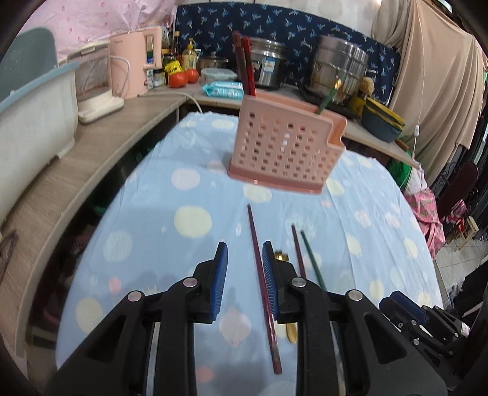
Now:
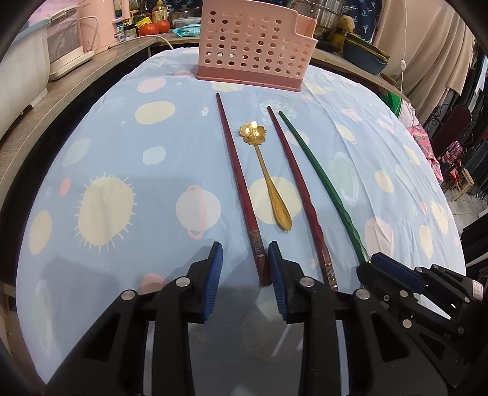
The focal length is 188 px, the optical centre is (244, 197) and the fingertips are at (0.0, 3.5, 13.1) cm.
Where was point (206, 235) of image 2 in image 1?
[240, 344]
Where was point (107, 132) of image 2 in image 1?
[148, 235]
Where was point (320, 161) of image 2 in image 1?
[326, 284]
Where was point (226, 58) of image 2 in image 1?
[259, 162]
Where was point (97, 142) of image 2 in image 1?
[140, 244]
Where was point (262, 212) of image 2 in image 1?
[279, 331]
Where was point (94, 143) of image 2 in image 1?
[137, 244]
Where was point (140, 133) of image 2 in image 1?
[181, 247]
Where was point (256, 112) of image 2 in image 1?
[282, 232]
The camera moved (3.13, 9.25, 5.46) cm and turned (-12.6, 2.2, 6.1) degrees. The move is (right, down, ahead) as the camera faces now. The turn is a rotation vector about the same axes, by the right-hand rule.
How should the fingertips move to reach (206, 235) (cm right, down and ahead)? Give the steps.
Match in image 1: (240, 344)
Lens distortion: too large to triangulate
Depth by eye ≈ 12.8 cm
Right of the camera ≈ -2.7 cm
Down from the camera ≈ 2.7 cm
From the fingertips = (right, down, depth) - fingertips = (-2.7, 2.7, 12.8) - (0.0, 3.5, 13.1) = (-2.7, -0.8, -0.3) cm
Would closing now pinch that exact spot? maybe
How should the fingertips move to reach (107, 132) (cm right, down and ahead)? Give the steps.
Match in image 1: (148, 235)
Lens distortion: too large to triangulate
Depth by eye ≈ 16.9 cm
Right of the camera ≈ -16.3 cm
Down from the camera ≈ -7.8 cm
From the fingertips = (right, down, depth) - fingertips = (-16.3, -7.8, 16.9) - (0.0, 3.5, 13.1) = (-16.3, -11.3, 3.8) cm
Would closing now pinch that exact spot? no
